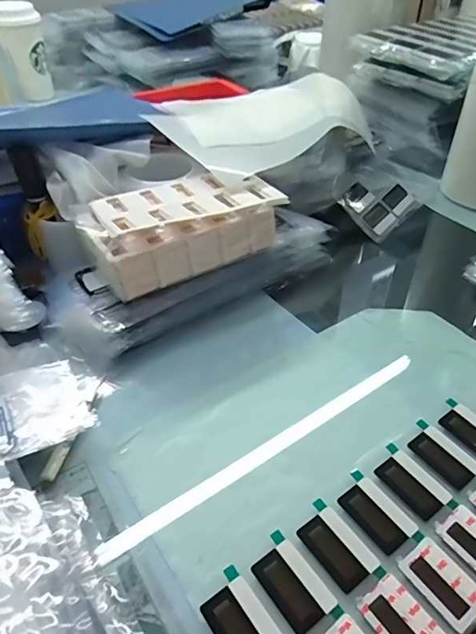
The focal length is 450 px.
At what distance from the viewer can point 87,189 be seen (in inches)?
19.85

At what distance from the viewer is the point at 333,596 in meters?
0.274

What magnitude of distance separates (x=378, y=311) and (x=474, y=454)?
0.621 feet

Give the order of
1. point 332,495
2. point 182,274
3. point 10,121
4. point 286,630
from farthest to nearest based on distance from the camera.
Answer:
point 10,121, point 182,274, point 332,495, point 286,630

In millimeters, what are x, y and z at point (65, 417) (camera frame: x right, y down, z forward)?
(-127, 77, 340)

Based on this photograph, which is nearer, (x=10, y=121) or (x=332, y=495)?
(x=332, y=495)

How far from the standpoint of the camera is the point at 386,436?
0.369 m

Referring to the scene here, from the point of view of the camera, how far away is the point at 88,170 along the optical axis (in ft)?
1.686

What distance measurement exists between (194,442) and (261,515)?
0.091m

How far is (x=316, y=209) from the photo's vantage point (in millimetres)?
630

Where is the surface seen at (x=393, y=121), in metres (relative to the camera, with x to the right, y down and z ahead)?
(0.254, -0.311, 0.738)

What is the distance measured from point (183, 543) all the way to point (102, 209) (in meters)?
0.332

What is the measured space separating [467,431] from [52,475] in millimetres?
347

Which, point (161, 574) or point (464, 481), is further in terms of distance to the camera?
point (464, 481)

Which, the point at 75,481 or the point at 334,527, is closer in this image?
the point at 334,527

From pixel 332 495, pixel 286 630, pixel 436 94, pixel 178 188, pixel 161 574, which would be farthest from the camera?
pixel 436 94

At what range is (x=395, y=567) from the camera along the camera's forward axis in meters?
0.284

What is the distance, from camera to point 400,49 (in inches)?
26.98

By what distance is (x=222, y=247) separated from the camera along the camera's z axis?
0.470 meters

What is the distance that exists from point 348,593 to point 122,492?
0.610 ft

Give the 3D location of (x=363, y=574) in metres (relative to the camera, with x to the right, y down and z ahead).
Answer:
(0.086, 0.178, 0.283)

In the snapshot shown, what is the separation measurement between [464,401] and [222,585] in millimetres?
265

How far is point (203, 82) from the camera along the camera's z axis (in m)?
0.827
